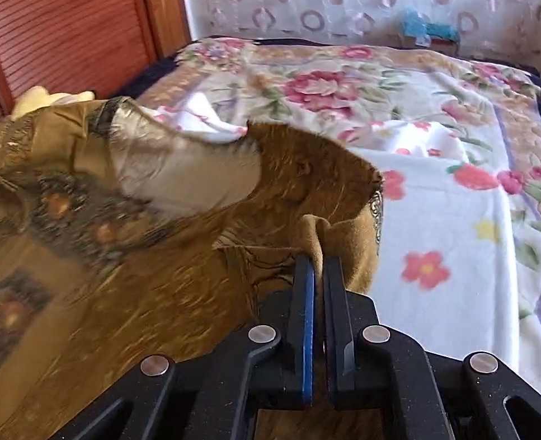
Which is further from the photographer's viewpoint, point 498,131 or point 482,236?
point 498,131

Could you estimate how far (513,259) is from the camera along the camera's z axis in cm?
20.6

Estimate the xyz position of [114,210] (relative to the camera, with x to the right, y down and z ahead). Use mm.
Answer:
(-146, -6, 300)

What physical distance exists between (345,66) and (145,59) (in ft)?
2.690

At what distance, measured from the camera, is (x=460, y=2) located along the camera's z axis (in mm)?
1349

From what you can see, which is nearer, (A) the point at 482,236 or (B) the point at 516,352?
(B) the point at 516,352

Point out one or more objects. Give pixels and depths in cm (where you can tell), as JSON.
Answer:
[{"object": "garment", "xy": [67, 247], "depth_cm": 28.1}, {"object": "floral blanket", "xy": [459, 158]}]

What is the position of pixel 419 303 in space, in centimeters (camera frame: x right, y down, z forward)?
(9.3, 5.6, 20.3)

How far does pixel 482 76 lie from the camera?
0.944 m

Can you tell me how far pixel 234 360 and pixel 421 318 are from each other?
0.161m

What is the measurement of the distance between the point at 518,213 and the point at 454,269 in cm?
49.2

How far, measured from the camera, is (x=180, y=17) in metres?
2.015

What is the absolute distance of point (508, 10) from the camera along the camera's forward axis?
4.040 ft

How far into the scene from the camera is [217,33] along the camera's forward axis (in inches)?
81.64

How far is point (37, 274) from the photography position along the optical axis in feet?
0.854

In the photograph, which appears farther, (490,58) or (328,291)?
(490,58)

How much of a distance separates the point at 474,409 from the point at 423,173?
0.265m

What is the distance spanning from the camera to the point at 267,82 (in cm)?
107.4
